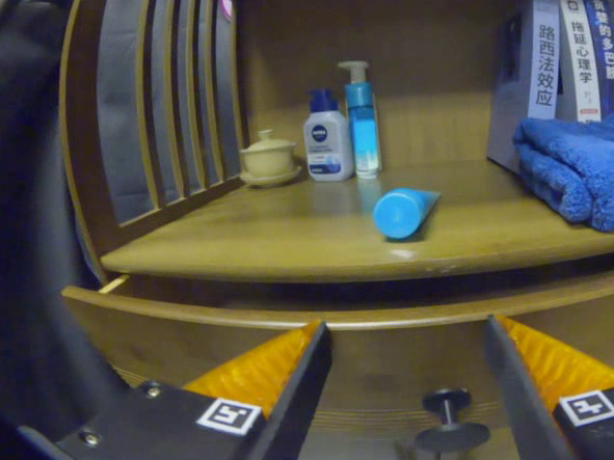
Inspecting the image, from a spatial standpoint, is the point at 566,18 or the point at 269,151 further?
the point at 269,151

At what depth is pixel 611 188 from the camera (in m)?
0.14

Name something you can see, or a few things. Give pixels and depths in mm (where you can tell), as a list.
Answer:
- small lidded cup (268, 158): 454 mm
- blue tube (404, 212): 210 mm
- dark round knob (448, 417)
- countertop (316, 236): 252 mm
- blue pump bottle (362, 122): 427 mm

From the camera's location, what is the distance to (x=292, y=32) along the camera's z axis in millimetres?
464

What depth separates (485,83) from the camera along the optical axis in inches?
16.57

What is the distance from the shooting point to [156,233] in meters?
0.32

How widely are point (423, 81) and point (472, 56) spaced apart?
93 mm

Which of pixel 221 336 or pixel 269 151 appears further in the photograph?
pixel 269 151

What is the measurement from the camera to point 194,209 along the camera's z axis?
1.310 feet

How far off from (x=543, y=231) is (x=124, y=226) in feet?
1.15

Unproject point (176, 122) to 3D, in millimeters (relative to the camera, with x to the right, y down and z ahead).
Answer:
(-164, -137, 367)

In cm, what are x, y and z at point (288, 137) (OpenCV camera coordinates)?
(-3.6, -16.8, 53.5)

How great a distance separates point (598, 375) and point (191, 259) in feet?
0.81

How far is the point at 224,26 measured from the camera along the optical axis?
0.45m

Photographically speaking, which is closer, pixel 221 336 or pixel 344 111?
pixel 221 336

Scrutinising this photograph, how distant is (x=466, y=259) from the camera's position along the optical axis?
0.579ft

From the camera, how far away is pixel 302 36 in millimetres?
463

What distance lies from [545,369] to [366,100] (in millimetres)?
409
